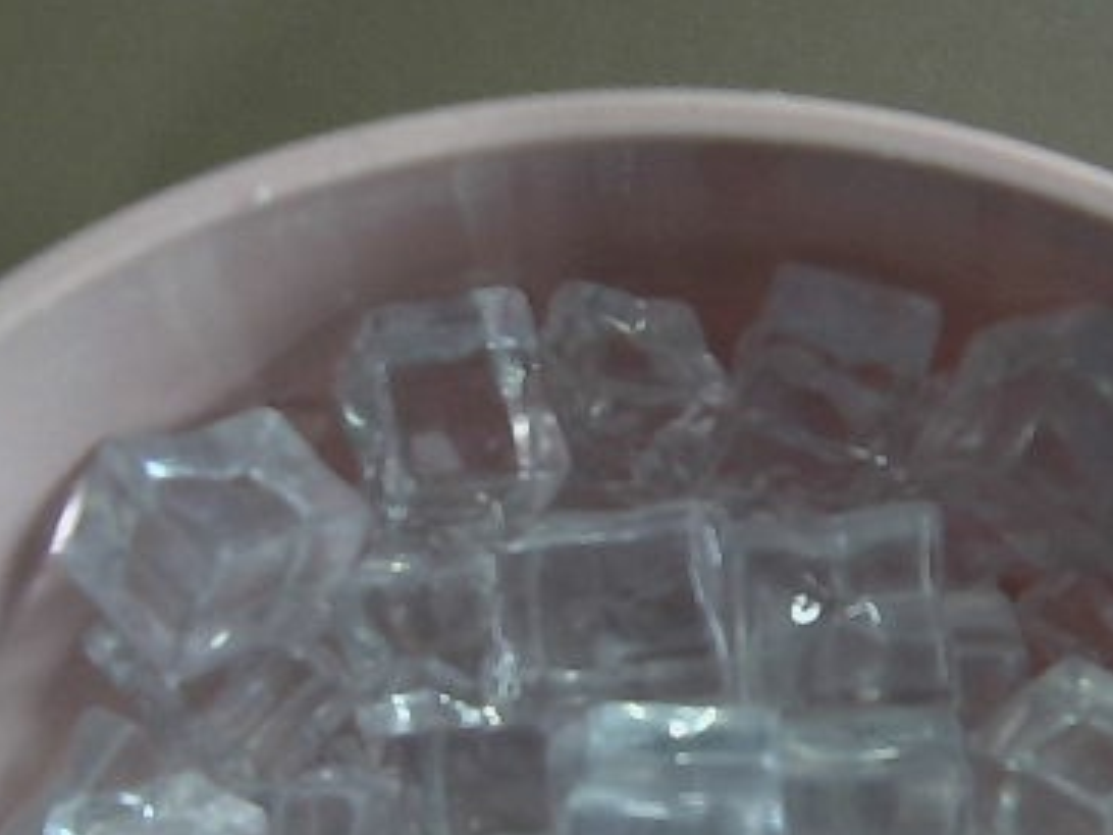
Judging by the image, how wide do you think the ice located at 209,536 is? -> roughly 30 millimeters
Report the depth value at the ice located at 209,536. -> 153 millimeters or so.
